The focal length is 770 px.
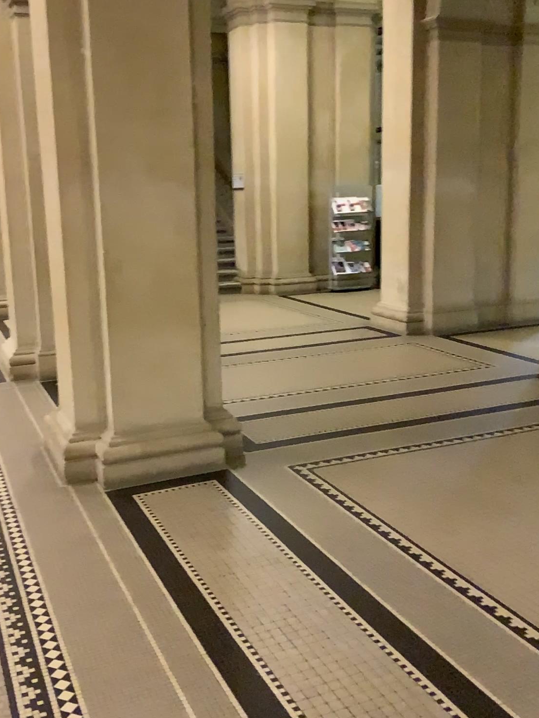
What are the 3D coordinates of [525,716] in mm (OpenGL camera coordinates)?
(771, -1077, -2430)

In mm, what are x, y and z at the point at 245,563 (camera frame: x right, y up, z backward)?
(-103, -878, -3370)

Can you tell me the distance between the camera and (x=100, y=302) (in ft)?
14.0

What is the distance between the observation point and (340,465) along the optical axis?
14.8ft

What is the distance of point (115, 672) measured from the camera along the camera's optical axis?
8.67ft

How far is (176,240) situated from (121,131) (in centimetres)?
65

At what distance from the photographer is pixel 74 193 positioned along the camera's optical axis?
4.06 meters

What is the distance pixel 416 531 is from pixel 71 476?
6.43ft

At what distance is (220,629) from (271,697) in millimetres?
424

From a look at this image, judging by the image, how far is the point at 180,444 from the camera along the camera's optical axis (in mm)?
4399

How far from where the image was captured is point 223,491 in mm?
4190

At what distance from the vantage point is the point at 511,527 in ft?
12.1

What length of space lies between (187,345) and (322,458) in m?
1.05

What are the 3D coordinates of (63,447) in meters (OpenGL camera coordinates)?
(-1.19, -0.51, -4.48)

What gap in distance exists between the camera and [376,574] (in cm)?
327

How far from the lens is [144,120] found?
4043 millimetres
